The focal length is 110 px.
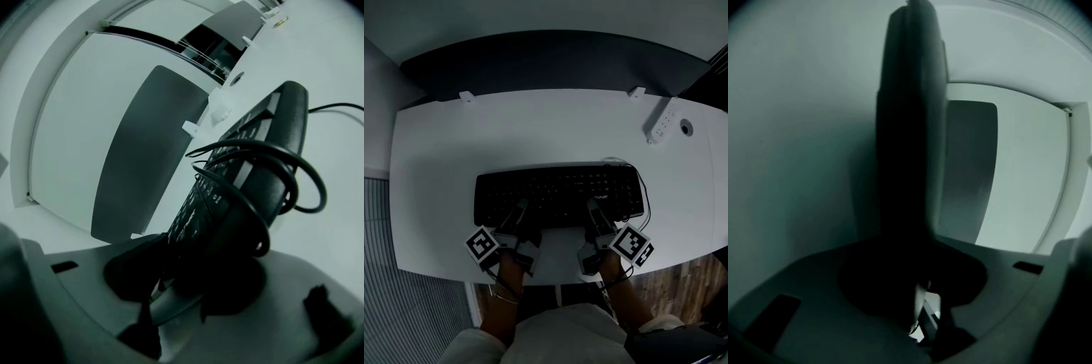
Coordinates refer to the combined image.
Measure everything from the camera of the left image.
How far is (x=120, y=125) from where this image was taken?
309mm

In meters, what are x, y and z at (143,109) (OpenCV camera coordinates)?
(-0.128, -0.241, 0.310)

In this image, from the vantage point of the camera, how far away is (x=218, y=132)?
23.2 cm

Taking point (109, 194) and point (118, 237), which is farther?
point (118, 237)

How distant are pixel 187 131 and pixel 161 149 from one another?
112 mm

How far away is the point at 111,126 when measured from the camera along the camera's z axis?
46.0 centimetres

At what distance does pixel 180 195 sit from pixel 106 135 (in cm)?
50.5

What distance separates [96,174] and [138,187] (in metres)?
0.337

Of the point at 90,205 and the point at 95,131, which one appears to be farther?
the point at 90,205

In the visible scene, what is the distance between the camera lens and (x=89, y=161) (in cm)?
48.3

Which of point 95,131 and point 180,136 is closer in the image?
point 180,136

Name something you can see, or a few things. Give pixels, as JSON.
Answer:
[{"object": "coiled cable", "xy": [289, 177]}]

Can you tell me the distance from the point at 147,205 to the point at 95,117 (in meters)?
0.530

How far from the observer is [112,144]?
323 mm

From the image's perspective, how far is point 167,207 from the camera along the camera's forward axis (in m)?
0.345

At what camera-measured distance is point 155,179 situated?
0.404 meters

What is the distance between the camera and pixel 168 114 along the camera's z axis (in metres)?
0.333

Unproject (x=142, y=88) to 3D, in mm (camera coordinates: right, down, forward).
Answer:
(-136, -314, 282)
